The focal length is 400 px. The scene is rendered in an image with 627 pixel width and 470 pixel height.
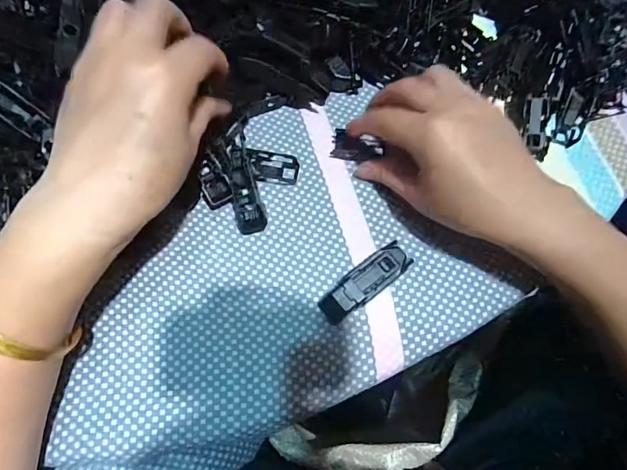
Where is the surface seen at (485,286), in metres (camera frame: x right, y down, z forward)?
(0.115, 0.034, 0.267)

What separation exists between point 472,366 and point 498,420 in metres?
0.106

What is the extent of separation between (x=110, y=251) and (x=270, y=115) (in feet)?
0.537

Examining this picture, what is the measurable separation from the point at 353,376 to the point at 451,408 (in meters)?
0.259

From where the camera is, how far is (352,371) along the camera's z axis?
0.248 meters

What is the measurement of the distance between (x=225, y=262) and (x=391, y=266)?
109 mm

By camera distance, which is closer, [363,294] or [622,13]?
[363,294]

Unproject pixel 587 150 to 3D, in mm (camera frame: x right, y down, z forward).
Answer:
(210, -65, 307)

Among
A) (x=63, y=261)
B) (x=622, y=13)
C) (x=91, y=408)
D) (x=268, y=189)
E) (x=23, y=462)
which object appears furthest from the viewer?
(x=622, y=13)

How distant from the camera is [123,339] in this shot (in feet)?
0.816

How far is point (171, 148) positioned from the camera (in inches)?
7.73

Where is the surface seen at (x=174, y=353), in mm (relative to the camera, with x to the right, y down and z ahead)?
(-86, 73, 247)

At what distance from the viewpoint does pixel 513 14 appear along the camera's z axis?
0.322 meters

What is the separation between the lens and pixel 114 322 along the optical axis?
0.252 m

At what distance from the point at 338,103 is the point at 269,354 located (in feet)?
0.637

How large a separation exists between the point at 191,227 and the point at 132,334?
0.078 metres

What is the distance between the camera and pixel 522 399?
0.385 m

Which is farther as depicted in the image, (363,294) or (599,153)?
(599,153)

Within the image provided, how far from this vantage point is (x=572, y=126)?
30.5 centimetres

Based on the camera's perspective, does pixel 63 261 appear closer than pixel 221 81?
Yes

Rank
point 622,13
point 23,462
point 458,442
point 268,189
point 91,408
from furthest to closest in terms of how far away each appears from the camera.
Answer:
point 458,442
point 622,13
point 268,189
point 91,408
point 23,462

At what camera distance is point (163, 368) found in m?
0.244

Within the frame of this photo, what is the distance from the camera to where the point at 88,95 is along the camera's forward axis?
18.2 centimetres
